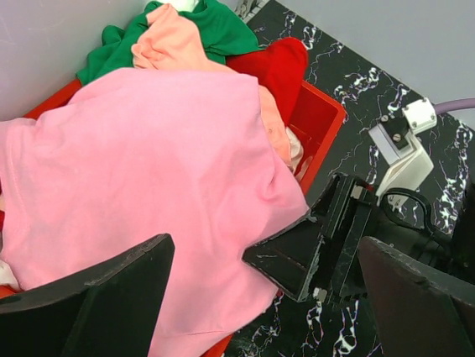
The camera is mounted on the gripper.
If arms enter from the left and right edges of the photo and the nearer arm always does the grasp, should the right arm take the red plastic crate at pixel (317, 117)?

yes

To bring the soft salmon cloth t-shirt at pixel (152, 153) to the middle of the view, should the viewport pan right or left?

left

